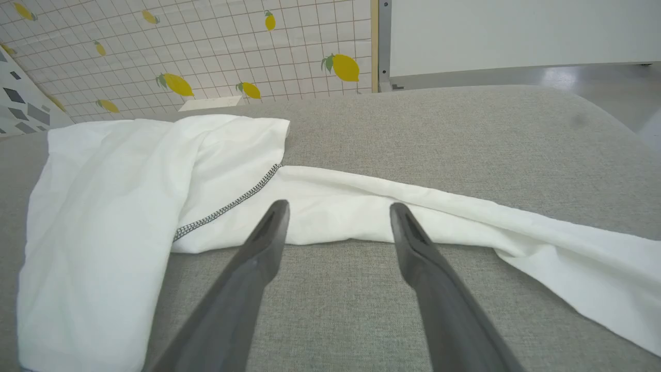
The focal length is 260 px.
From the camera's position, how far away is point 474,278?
0.17 meters

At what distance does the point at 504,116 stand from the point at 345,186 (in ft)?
0.72

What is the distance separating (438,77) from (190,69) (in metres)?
0.90

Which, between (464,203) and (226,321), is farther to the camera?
(464,203)

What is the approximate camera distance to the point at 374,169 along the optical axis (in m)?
0.25

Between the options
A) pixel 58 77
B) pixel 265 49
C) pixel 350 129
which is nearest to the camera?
pixel 350 129

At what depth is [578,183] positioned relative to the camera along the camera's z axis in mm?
225

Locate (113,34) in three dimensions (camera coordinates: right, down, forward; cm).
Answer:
(-67.9, -47.5, 75.7)

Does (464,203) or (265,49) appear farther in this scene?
(265,49)

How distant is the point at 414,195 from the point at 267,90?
799 millimetres

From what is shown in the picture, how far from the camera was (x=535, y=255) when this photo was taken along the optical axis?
174 millimetres

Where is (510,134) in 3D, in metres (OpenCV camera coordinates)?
(0.196, -0.056, 0.272)

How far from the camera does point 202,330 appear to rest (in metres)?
0.06

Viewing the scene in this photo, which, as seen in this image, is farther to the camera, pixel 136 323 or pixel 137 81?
pixel 137 81

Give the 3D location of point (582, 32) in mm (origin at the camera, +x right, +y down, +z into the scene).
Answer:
(862, -524, 815)

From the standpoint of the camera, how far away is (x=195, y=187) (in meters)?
0.25

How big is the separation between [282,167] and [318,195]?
0.05 m

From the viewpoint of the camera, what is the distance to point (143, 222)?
0.645 ft

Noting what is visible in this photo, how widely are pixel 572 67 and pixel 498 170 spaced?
3.576 feet

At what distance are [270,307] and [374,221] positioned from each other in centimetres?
9.8

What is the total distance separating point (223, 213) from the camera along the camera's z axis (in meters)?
0.22

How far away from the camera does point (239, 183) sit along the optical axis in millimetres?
247

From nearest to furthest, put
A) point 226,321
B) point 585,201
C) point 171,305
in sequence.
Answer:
point 226,321
point 171,305
point 585,201
